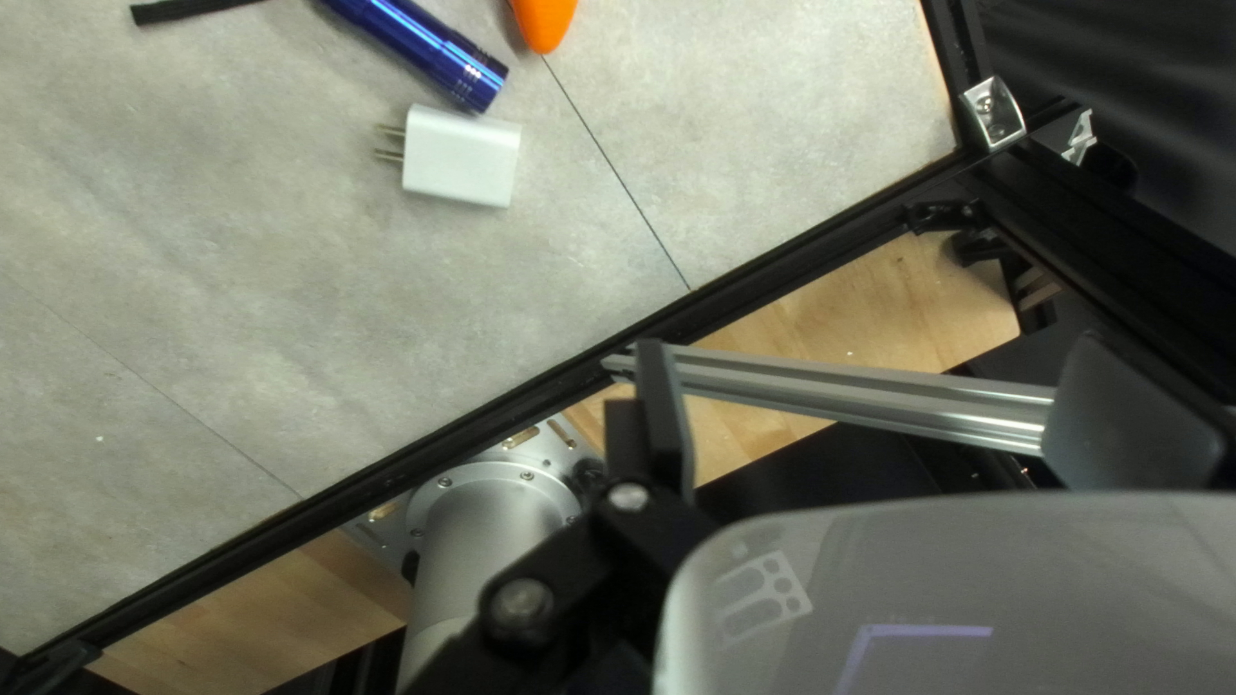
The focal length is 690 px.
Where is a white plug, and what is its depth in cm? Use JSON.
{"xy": [457, 157], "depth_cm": 32.5}
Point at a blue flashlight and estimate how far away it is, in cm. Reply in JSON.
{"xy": [470, 73], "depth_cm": 30.9}
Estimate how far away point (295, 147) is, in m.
0.342
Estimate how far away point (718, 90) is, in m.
0.341
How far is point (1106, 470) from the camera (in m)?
0.137
